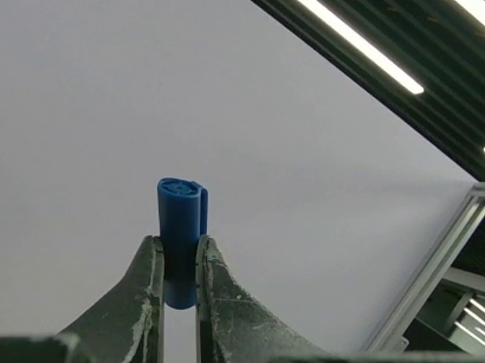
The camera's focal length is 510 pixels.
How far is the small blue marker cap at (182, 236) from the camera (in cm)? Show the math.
True span ≈ 3.8 cm
Edge pixels: (182, 180), (182, 309)
Span in the image = 309 - 180 = 129 px
Distance from the camera = focal length × true span / span in the image = 510 × 3.8 / 129 = 15.0 cm
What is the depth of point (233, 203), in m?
0.859
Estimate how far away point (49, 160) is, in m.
0.827
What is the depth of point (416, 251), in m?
0.896
